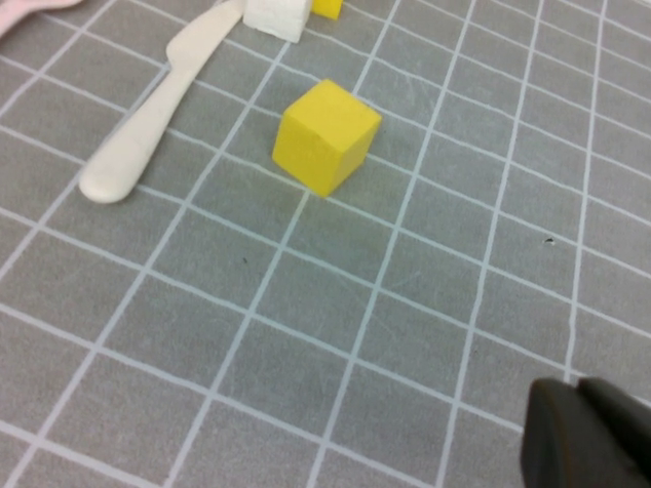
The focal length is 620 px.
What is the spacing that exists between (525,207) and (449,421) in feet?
0.455

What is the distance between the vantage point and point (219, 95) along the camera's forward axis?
0.335 metres

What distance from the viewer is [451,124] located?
369 millimetres

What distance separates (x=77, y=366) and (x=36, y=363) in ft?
0.048

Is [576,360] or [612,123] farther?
[612,123]

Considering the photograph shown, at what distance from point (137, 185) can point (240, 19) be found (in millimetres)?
139

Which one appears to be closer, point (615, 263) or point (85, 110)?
point (85, 110)

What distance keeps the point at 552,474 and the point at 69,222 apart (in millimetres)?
234

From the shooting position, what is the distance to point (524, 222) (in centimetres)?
33.9

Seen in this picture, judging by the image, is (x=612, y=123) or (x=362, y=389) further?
(x=612, y=123)

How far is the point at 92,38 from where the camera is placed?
1.100 ft

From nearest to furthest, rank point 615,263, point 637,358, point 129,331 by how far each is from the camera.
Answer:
point 129,331 → point 637,358 → point 615,263

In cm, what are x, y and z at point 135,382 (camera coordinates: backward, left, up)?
(-24.0, 7.3, -5.4)

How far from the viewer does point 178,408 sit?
239 millimetres

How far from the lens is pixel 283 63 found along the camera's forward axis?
0.362 metres

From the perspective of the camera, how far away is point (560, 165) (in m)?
0.372

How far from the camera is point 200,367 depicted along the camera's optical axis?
250 mm

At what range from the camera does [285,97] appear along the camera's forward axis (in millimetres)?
347

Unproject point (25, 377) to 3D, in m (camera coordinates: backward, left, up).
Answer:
(-0.232, 0.111, -0.050)

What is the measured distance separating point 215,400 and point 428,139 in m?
0.195

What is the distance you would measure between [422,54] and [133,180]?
0.209 metres

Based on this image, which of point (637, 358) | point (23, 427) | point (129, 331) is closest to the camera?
point (23, 427)

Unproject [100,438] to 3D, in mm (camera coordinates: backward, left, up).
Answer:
(-227, 82, -71)
